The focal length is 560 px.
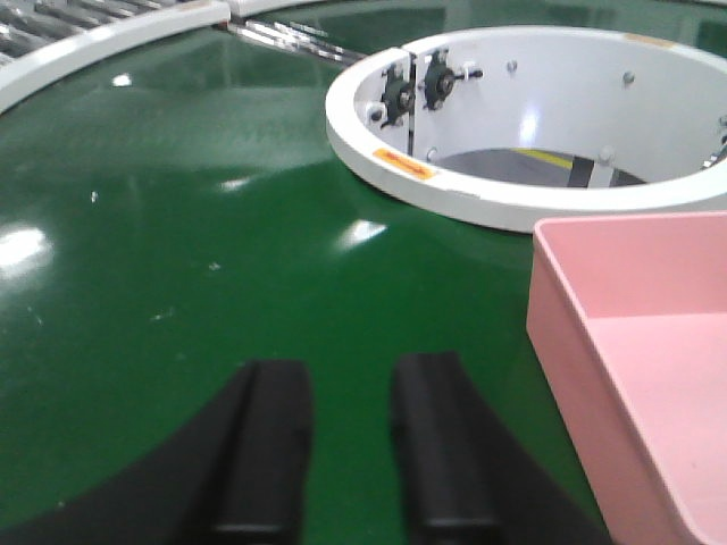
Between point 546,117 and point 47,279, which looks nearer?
point 47,279

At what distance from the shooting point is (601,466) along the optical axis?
332 millimetres

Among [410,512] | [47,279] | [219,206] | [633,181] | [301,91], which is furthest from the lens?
[633,181]

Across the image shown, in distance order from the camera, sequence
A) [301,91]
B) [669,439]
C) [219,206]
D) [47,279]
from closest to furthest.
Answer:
[669,439], [47,279], [219,206], [301,91]

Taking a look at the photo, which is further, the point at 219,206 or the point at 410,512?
the point at 219,206

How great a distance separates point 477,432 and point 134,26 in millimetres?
1191

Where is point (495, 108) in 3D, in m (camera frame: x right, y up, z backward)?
(0.274, 0.264, -1.064)

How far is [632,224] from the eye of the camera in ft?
1.37

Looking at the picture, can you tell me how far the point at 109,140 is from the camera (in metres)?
0.77

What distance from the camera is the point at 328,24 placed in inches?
47.28

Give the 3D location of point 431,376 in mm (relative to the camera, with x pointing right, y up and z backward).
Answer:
(15, -24, -107)

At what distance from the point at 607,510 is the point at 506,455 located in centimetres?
30.1

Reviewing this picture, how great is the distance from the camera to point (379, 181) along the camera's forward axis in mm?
632

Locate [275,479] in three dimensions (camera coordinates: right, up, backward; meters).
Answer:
(-0.011, -0.035, -0.086)

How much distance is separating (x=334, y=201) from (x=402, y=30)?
2.223 ft

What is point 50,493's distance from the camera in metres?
0.36

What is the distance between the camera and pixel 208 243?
57.3 cm

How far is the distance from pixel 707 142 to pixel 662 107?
0.368 ft

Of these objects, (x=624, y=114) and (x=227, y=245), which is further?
(x=624, y=114)

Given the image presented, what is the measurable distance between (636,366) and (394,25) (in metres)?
0.96

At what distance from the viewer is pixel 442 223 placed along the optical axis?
59.1 cm

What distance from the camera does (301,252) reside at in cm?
55.8

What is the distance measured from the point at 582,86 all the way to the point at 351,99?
48.5 centimetres
